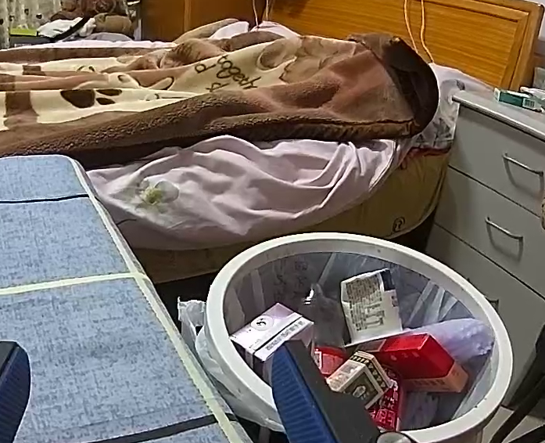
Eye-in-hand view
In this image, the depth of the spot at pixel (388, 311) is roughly 41 cm.
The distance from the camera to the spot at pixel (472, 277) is 101 cm.
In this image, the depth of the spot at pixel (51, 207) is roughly 44 cm.
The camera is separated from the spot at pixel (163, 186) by 72 cm.
